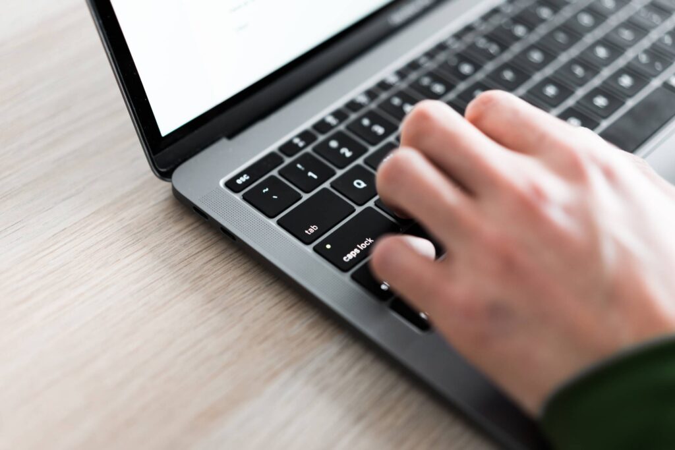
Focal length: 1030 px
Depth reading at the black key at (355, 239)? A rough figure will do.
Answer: The distance from the camera to the black key at (355, 239) is 13 in.
